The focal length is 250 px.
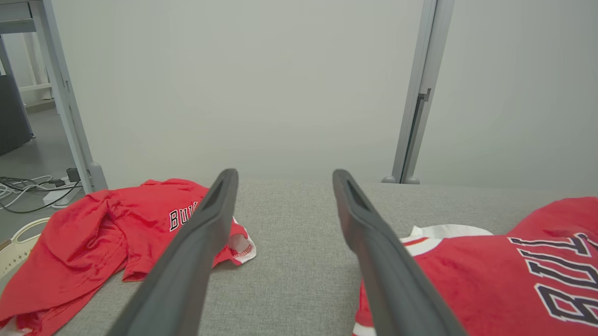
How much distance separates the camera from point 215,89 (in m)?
0.676

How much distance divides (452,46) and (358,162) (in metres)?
0.378

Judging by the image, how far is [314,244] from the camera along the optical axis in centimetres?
29.9

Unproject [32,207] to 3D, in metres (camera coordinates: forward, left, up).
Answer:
(0.958, 1.103, -0.164)

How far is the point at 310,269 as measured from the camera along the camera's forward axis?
0.265m

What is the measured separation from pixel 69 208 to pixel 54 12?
68.2cm

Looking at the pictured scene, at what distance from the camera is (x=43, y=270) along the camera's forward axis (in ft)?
0.751

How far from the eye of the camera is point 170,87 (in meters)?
0.679

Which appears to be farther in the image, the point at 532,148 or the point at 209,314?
the point at 532,148

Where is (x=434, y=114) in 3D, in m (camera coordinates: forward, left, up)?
(0.676, -0.368, 0.146)

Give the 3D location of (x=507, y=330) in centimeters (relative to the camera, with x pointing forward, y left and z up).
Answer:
(18.1, -15.3, -11.9)

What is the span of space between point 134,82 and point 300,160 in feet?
1.730

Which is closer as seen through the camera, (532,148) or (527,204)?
(527,204)

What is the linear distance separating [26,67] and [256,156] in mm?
3069

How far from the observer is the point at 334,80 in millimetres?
652

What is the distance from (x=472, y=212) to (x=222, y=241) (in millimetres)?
405

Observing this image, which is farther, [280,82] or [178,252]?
[280,82]

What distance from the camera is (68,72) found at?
67.1 centimetres

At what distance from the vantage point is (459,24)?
581 millimetres

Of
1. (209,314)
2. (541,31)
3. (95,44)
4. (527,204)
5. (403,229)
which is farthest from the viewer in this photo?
(95,44)

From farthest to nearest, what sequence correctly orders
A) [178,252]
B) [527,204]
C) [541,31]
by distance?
[541,31]
[527,204]
[178,252]

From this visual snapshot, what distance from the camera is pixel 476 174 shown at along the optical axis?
741mm

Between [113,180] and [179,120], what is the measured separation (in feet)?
1.136
